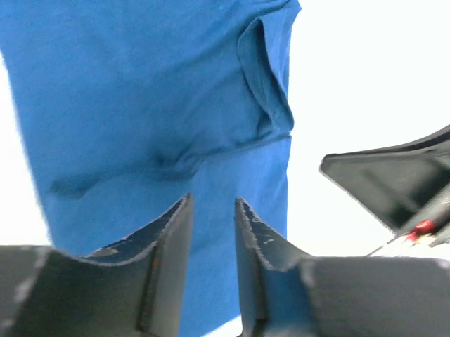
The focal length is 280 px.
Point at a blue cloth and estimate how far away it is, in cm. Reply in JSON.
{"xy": [150, 102], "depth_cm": 20.3}
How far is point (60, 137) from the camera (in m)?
0.182
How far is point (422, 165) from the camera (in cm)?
20.0
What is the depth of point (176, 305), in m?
0.099
